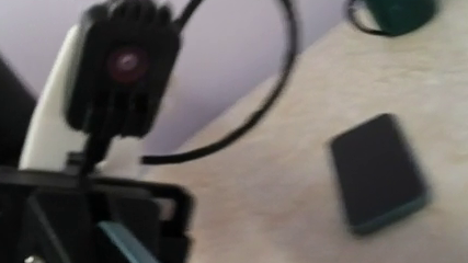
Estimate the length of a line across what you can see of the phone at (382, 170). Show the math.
Physical size ~ 7.0 cm
Endpoints: (340, 191), (413, 156)
Size in the image = sqrt((413 - 340)**2 + (191 - 156)**2) = 81 px
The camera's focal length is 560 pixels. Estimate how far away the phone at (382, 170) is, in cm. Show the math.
Depth = focal length * physical size / size in the image = 560 * 7.0 / 81 = 48.4 cm
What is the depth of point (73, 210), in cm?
20.2
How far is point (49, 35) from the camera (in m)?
0.71
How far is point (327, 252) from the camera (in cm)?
44.9
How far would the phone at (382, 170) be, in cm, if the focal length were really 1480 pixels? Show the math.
Depth = focal length * physical size / size in the image = 1480 * 7.0 / 81 = 127.9 cm
